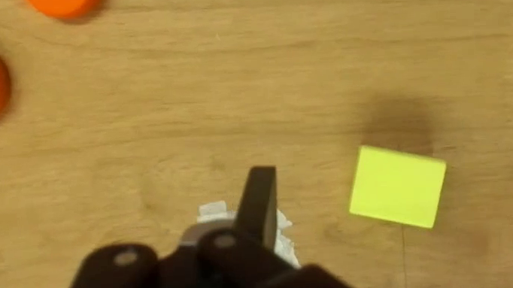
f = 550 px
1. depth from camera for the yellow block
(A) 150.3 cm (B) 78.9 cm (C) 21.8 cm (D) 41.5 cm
(C) 21.8 cm
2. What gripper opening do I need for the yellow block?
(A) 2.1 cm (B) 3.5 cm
(B) 3.5 cm
